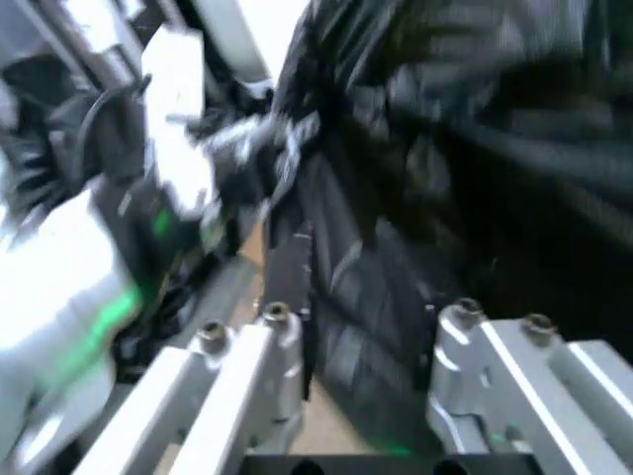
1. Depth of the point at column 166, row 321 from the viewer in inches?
approximately 31.1 inches
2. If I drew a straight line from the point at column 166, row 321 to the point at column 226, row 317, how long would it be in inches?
approximately 6.3 inches
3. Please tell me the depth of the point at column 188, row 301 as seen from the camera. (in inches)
approximately 31.4 inches
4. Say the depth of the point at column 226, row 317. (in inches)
approximately 30.0 inches
